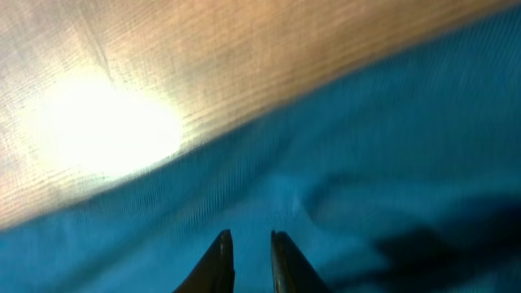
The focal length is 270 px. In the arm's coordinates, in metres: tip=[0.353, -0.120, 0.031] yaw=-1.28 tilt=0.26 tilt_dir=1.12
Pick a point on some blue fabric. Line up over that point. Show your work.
Blue fabric: at (375, 169)
Spot straight below the gripper: (274, 193)
Gap right in the image: about 0.047 m
Gap up in the image: about 0.017 m
Image right, in the arm's axes = (cos(yaw), sin(yaw)) = (cos(-1.28), sin(-1.28)) = (0.287, -0.958)
Image up, in the arm's axes = (-sin(yaw), cos(yaw)) = (0.958, 0.287)
Move = gap right * image right + gap up * image up = 0.047 * (0.287, -0.958) + 0.017 * (0.958, 0.287) = (0.030, -0.040) m
New position = tip + move = (0.353, -0.120) + (0.030, -0.040) = (0.383, -0.160) m
Distance to move = sqrt(0.030^2 + (-0.040)^2) = 0.050 m
Lined up before moving (within 0.02 m)? 0.050 >= 0.02, so no
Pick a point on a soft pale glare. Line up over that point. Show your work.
Soft pale glare: at (109, 130)
Spot straight below the gripper: (274, 193)
Gap right in the image: about -0.096 m
Gap up in the image: about 0.028 m
Image right, in the arm's axes = (cos(yaw), sin(yaw)) = (cos(-1.28), sin(-1.28)) = (0.287, -0.958)
Image up, in the arm's axes = (-sin(yaw), cos(yaw)) = (0.958, 0.287)
Move = gap right * image right + gap up * image up = -0.096 * (0.287, -0.958) + 0.028 * (0.958, 0.287) = (-0.001, 0.100) m
New position = tip + move = (0.353, -0.120) + (-0.001, 0.100) = (0.352, -0.020) m
Distance to move = sqrt((-0.001)^2 + 0.100^2) = 0.100 m
Lined up before moving (within 0.02 m)? 0.100 >= 0.02, so no
